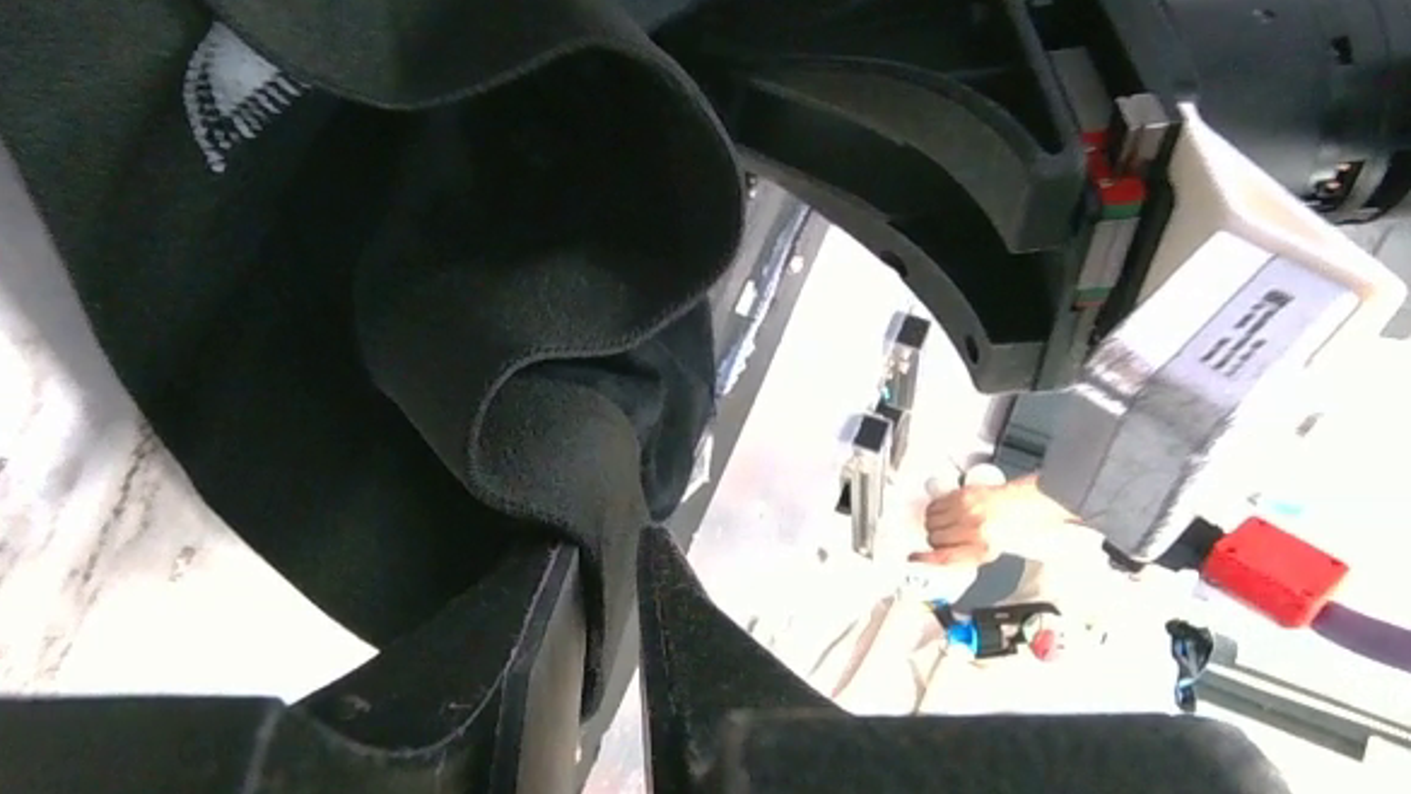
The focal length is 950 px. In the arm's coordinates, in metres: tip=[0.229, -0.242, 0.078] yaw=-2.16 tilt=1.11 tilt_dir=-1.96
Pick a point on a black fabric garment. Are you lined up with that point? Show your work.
Black fabric garment: at (389, 285)
Going straight down, the gripper lands at: (342, 448)
Gap right in the image ≈ 0.014 m
Gap up in the image ≈ 0.027 m
Image right, in the arm's axes = (cos(yaw), sin(yaw)) = (cos(-2.16), sin(-2.16)) = (-0.556, -0.831)
Image up, in the arm's axes = (-sin(yaw), cos(yaw)) = (0.831, -0.556)
Move = gap right × image right + gap up × image up = 0.014 × (-0.556, -0.831) + 0.027 × (0.831, -0.556) = (0.015, -0.027) m
Goal = tip + move = (0.229, -0.242) + (0.015, -0.027) = (0.244, -0.269) m
Distance to move = √(0.015² + (-0.027)²) = 0.031 m
Lined up (within 0.02 m)? 0.031 ≥ 0.02, so no
